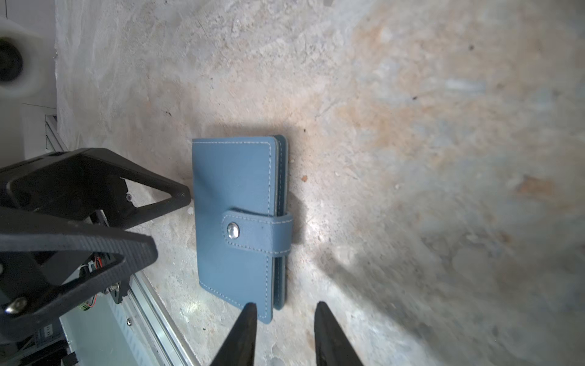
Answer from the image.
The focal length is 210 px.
point column 424, row 307 distance from lens (metres): 0.09
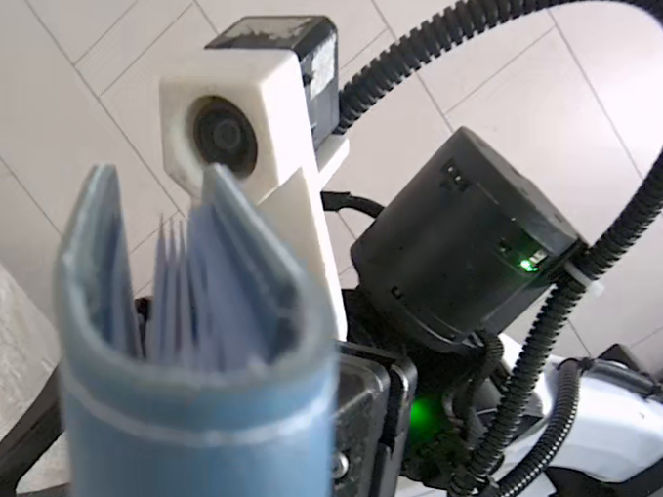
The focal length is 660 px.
point column 435, row 322 distance from lens (metres): 0.26
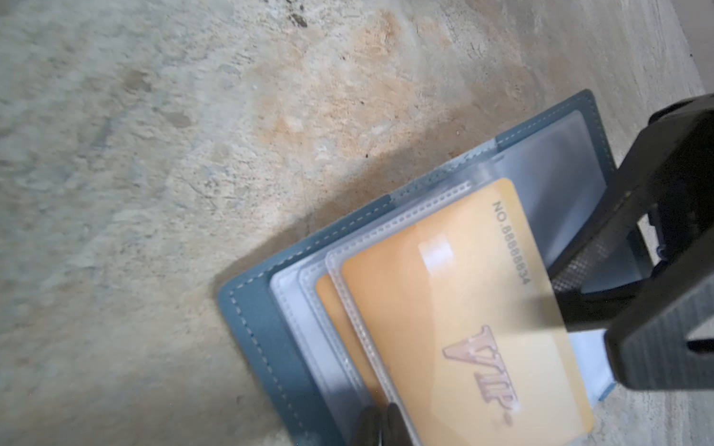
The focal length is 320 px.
point column 502, row 144 distance from lens (metres): 0.11
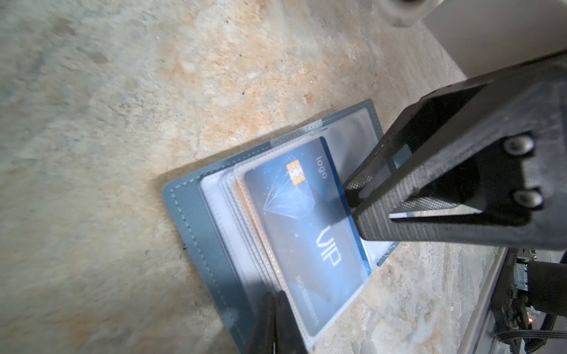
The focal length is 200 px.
point column 53, row 136 distance from lens (metres): 0.07
